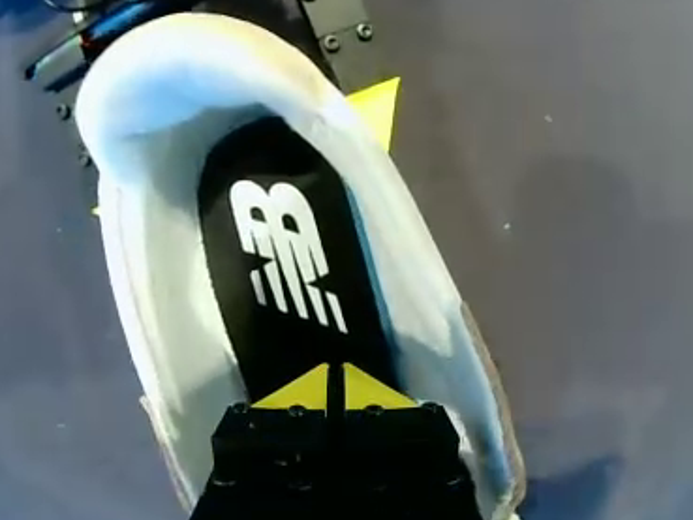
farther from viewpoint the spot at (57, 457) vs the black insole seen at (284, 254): The spot at (57, 457)
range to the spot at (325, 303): 0.118 m
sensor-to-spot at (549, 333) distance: 0.180 m
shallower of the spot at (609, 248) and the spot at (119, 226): The spot at (119, 226)
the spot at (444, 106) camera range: 0.173 m
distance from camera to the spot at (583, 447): 0.185 m
